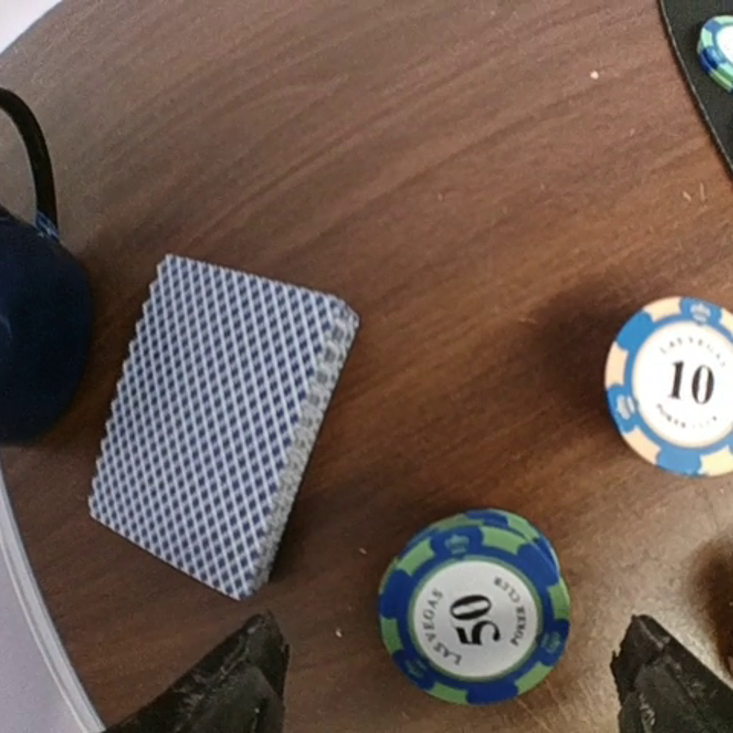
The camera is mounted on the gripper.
Relative to my fingertips, how far to the side is the blue-and-white chip @ (691, 381)? Right: 5.3 cm.
How far apart sideways are the gripper tips and the blue disc @ (472, 599), and in what direction? Right: 0.4 cm.
You're trying to reach the blue mug @ (19, 313). Move left or right? Left.
how far forward along the gripper's pointing direction is the blue-and-white chip @ (691, 381) relative to the finger tips 3.3 cm.
Robot, how far forward along the gripper's pointing direction is the blue mug @ (19, 313) from your fingertips? 5.3 cm.
Along the gripper's forward direction, how far do the fingertips have left to the blue disc @ (472, 599)? 0.9 cm.
